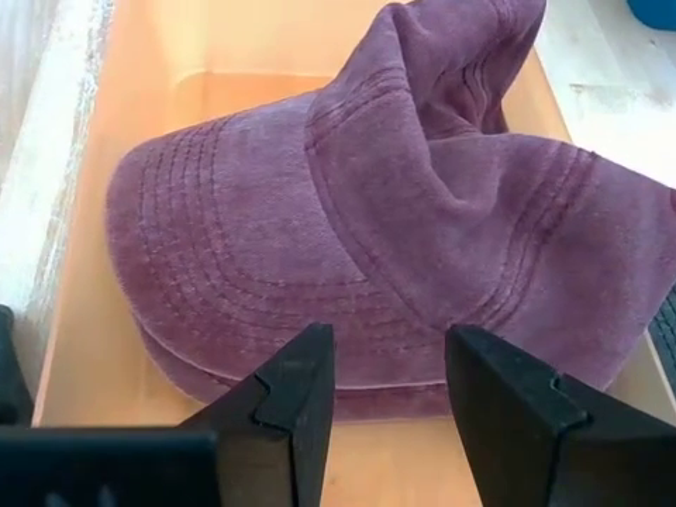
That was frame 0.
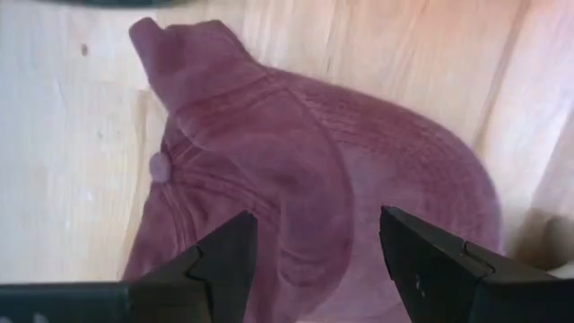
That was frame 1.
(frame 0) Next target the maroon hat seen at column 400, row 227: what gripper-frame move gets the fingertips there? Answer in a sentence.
Measured from the fingertips in the gripper frame, the maroon hat seen at column 400, row 227 lies 6 mm to the right, 15 mm up and 38 mm forward.

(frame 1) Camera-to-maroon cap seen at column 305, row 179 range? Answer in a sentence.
The depth of the maroon cap seen at column 305, row 179 is 166 mm.

